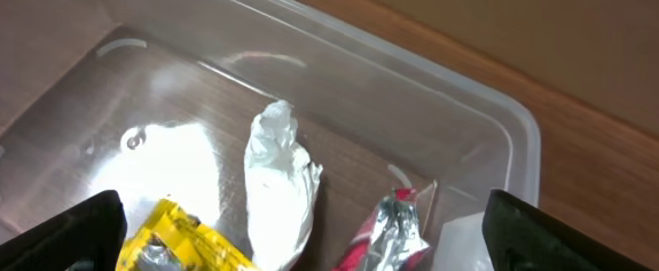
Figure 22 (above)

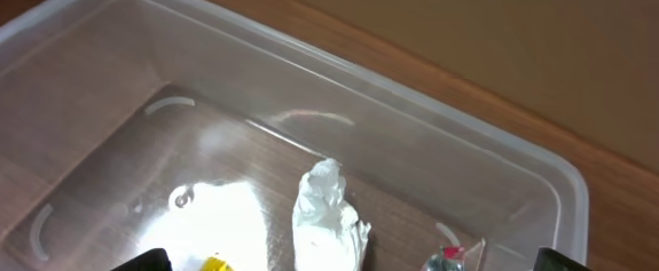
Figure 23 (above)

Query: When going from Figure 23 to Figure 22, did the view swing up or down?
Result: Down
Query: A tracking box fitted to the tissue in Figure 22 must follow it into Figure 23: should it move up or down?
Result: Down
